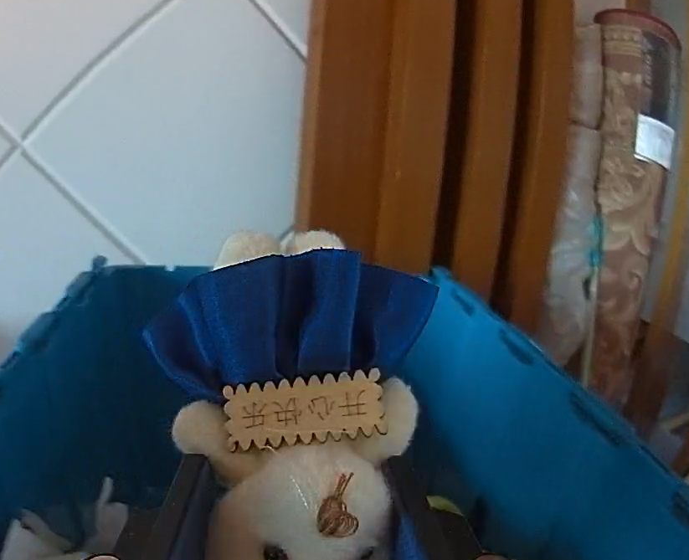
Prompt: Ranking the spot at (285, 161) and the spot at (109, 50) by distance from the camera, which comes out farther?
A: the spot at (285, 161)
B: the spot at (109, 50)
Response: A

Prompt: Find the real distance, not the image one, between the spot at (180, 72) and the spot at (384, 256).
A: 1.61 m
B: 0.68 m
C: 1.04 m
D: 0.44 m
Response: D

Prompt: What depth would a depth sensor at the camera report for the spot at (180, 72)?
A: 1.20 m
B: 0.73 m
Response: B

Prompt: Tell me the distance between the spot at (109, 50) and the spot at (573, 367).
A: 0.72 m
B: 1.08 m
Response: B

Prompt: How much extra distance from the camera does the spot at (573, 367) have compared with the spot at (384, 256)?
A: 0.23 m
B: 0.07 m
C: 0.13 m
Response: A

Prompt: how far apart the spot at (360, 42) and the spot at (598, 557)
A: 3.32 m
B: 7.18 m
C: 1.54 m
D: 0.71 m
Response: D

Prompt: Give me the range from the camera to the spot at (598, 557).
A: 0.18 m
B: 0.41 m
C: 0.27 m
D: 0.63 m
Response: C

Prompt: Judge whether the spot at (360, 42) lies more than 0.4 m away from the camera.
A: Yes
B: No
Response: A

